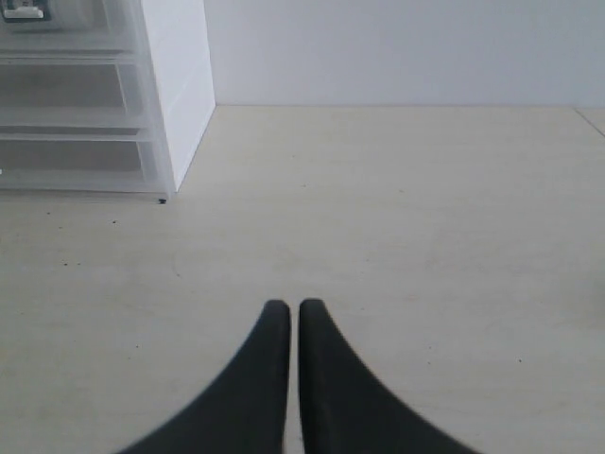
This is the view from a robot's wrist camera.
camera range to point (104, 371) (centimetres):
31.4
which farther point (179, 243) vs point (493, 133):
point (493, 133)
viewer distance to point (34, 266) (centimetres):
40.0
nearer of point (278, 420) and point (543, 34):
point (278, 420)
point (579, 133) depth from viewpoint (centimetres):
60.2
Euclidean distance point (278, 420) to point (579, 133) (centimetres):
65.5
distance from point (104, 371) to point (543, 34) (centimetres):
62.8
